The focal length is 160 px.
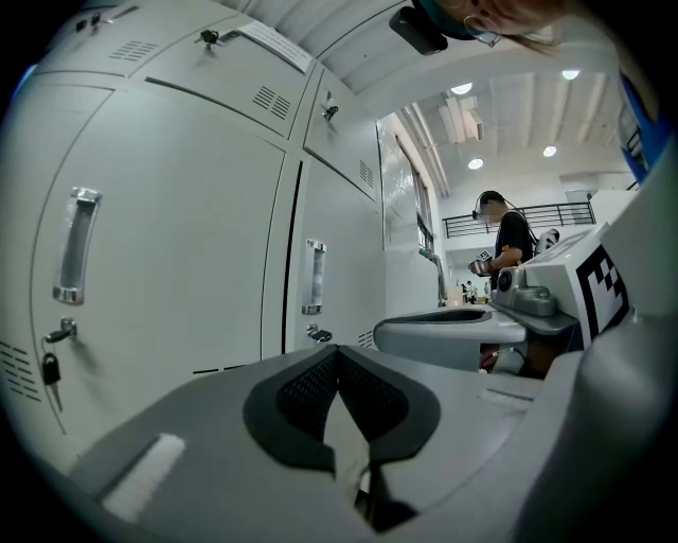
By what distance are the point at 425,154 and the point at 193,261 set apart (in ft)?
19.518

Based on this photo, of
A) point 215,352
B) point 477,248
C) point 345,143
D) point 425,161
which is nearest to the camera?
point 215,352

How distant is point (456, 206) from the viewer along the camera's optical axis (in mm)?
5182

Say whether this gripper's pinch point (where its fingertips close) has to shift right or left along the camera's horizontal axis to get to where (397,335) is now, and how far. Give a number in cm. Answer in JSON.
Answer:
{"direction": "right", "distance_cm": 3.1}

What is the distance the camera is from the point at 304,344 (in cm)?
23.5

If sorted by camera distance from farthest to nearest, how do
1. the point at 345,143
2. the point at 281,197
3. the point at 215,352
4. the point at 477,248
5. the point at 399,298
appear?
the point at 477,248 → the point at 399,298 → the point at 345,143 → the point at 281,197 → the point at 215,352

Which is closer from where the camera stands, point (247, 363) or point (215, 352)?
point (215, 352)

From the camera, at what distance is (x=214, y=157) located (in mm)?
145

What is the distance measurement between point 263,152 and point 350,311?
12.70 inches

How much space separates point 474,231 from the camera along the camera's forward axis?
476.5 centimetres

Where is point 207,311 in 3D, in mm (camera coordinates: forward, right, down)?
(143, -144, 46)

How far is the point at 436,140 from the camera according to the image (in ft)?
11.725

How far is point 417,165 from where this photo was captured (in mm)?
4226

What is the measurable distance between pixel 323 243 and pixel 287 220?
3.01 inches

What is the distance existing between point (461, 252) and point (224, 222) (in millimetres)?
6725

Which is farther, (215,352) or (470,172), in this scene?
(470,172)

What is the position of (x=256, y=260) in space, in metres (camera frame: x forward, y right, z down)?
(0.191, -0.105, -0.012)

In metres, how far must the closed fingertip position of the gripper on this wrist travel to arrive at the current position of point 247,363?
0.153

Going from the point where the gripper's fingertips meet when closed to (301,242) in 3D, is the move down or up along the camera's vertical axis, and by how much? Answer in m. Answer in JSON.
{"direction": "up", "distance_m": 0.096}

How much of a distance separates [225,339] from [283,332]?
79 millimetres

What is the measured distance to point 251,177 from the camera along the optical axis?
184mm

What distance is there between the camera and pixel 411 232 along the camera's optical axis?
75.8cm

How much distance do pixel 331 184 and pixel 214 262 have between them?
254mm

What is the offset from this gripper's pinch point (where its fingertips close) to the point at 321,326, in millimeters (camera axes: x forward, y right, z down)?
(156, -39, 44)

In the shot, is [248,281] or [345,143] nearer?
[248,281]

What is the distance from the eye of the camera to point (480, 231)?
4.608 m

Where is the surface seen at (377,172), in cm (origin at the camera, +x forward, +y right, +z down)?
(46.7, 12.5, -31.7)
